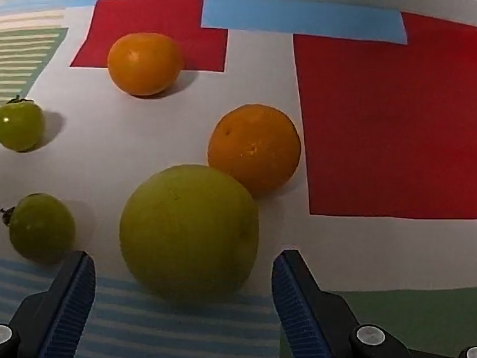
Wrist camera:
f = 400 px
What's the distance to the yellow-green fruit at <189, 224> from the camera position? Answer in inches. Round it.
The depth is 5 inches.
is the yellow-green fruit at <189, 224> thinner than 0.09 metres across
yes
